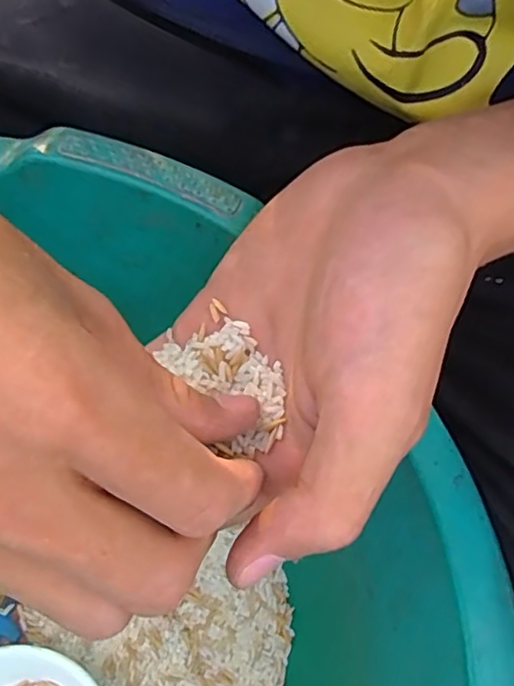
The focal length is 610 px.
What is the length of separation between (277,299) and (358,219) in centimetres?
3.8

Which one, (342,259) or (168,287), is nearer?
(342,259)

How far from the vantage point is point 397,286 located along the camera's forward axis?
148 millimetres

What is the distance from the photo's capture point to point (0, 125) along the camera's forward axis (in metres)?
0.324

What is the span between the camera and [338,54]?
0.281 meters

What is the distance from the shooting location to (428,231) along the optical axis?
15.3 cm

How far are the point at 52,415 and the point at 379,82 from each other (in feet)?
0.748

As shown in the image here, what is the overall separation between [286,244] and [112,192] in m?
0.089

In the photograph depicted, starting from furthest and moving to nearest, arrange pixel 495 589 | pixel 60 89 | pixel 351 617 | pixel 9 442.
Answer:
pixel 60 89, pixel 351 617, pixel 495 589, pixel 9 442

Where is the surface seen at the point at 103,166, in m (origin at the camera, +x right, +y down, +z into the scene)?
(-0.059, -0.067, 0.240)

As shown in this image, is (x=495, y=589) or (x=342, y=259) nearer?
(x=342, y=259)

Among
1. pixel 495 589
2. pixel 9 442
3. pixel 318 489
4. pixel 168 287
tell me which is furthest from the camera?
pixel 168 287

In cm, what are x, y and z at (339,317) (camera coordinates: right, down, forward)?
(2.0, -0.6, 15.2)

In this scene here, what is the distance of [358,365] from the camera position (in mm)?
145

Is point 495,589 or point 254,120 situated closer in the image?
point 495,589

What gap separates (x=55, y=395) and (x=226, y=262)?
110 millimetres

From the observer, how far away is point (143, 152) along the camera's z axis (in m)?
0.248

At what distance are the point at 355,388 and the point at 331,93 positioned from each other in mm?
204

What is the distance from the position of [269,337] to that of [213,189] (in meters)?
0.079

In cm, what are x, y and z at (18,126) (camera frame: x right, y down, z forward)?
(-12.5, -11.2, 32.5)

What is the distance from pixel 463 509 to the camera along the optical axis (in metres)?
0.193

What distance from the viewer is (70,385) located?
107 millimetres

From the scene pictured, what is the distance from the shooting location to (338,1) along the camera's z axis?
0.913 feet
